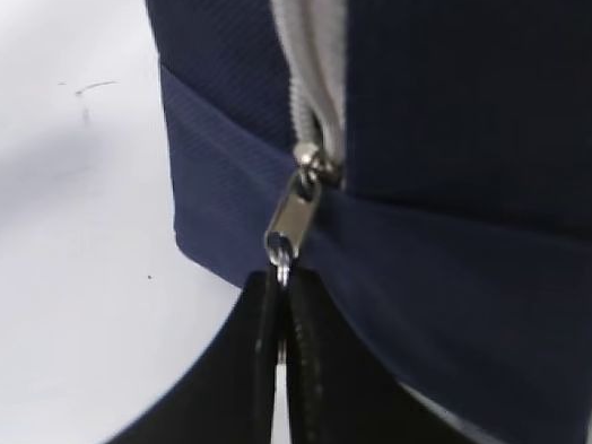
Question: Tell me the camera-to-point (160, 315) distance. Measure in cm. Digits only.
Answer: 20.4

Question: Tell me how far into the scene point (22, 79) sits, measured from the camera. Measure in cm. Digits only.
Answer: 31.2

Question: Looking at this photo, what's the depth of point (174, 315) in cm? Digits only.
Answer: 20.4

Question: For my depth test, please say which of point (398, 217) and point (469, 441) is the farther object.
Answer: point (398, 217)

